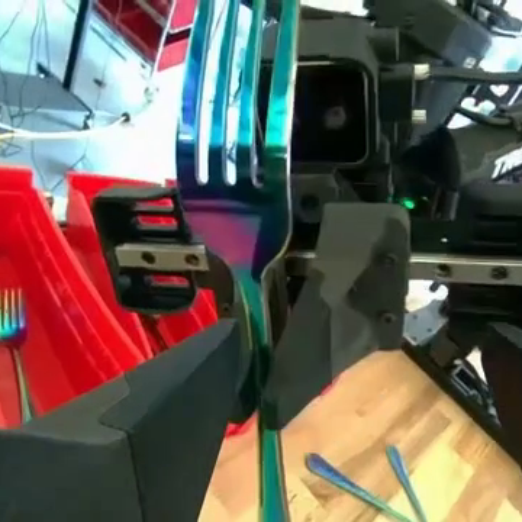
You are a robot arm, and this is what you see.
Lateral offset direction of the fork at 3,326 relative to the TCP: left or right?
With respect to the fingers, the fork at 3,326 is located on the left.
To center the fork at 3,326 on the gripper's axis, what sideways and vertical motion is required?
Aligning the claw with the fork at 3,326 in the gripper frame takes 29.1 cm left and 13.9 cm down.
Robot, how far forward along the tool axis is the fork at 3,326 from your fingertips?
Counting only the direction the gripper points, the fork at 3,326 is ahead of the jaw tips by 27.6 cm.
